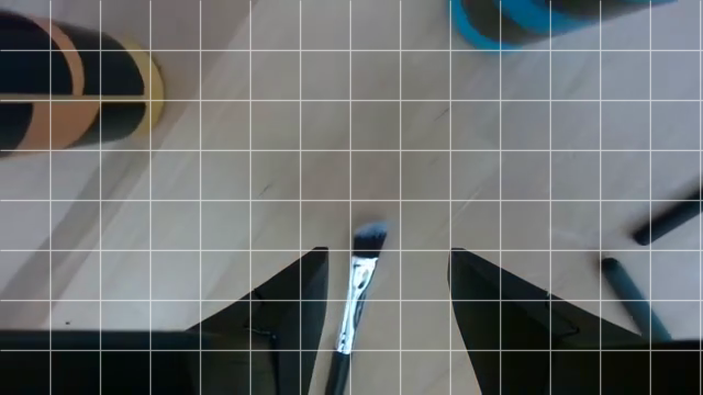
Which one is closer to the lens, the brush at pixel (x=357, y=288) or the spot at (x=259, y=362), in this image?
spot at (x=259, y=362)

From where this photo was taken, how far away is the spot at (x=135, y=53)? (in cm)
10.8

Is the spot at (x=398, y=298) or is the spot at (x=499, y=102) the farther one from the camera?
spot at (x=398, y=298)

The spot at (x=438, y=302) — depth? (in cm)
13.6

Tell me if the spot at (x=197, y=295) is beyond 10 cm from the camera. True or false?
true

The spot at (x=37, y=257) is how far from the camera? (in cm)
14.1

